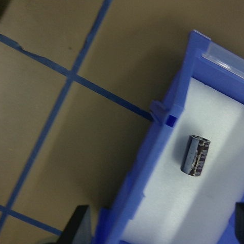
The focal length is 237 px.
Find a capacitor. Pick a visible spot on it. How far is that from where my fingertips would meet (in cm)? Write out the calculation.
Where the fingertips would meet: pixel (161, 208), depth ≈ 16.0 cm
Capacitor: pixel (196, 155), depth ≈ 34.4 cm
Ahead = object depth − fingertip depth = 34.4 − 16.0 = 18.4 cm
Right of the fingertips ≈ 6.3 cm
Down from the fingertips ≈ -0.8 cm
Straight-line distance = √(ahead² + right² + down²) = √(18.4² + 6.3² + (-0.8)²) = 19.5 cm
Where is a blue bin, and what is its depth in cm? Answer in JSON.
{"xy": [147, 167], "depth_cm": 24.6}
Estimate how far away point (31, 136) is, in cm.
33.5
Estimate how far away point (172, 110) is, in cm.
23.3
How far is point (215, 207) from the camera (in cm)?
38.6
